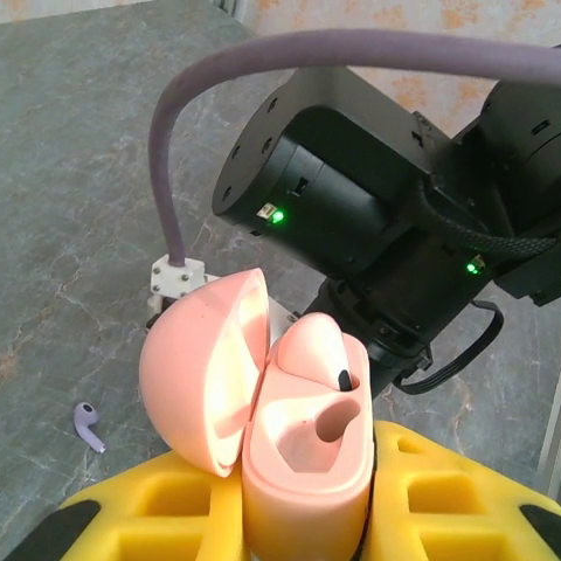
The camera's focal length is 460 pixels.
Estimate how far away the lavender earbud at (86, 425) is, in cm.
27.8
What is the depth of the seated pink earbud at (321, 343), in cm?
9.2
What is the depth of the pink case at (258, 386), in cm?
7.4
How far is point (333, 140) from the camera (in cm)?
15.2
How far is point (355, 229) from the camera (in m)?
0.172
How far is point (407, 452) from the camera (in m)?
0.080
